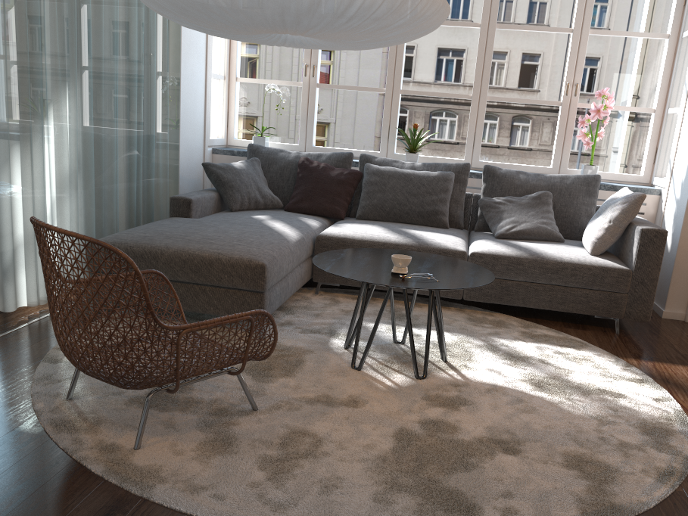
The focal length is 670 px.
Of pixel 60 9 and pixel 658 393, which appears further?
pixel 60 9

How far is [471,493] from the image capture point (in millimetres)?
2046

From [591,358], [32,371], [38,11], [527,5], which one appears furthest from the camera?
[527,5]

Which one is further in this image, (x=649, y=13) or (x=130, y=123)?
(x=649, y=13)

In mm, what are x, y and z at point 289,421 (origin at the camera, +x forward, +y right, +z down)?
(2457, -203, 606)

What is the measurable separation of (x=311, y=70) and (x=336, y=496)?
4.23 metres

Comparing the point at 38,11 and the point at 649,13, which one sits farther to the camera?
the point at 649,13

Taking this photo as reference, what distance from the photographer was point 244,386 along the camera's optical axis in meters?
2.47

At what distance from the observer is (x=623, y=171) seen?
51.1 meters

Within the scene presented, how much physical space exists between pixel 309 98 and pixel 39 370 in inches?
137

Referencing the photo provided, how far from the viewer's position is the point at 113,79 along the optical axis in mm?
3926

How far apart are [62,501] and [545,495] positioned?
145 cm

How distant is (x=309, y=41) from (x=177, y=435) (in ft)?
6.64

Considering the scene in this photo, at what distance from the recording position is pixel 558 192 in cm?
472

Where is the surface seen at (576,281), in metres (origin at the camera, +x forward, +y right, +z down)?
(3.96, 1.38, 0.14)

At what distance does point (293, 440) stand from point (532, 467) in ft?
2.72

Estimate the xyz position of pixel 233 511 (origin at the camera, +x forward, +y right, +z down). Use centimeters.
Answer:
(186, -31, 72)

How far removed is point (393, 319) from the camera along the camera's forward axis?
11.1 feet

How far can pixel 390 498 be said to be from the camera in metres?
1.99

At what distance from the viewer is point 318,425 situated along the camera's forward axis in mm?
2441

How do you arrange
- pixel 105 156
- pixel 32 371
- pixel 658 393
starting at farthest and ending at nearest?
1. pixel 105 156
2. pixel 658 393
3. pixel 32 371

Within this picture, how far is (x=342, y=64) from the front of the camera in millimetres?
60964

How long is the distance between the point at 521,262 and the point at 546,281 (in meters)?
0.19
